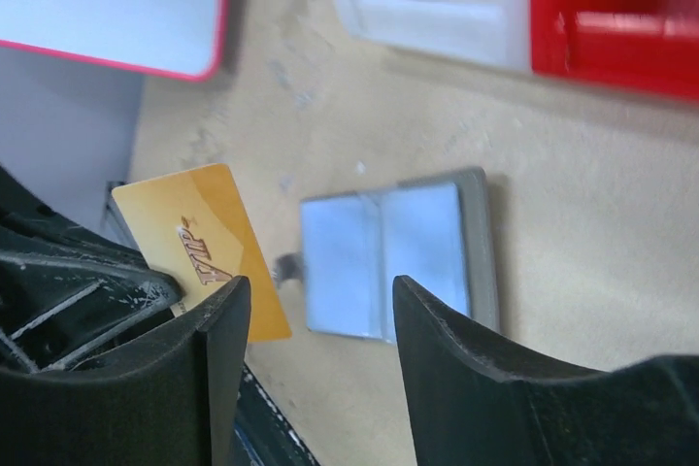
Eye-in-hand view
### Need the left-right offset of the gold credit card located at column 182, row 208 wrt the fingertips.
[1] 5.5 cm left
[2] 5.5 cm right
[1]

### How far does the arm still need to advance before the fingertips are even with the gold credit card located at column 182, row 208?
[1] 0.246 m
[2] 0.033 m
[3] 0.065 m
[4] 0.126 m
[2]

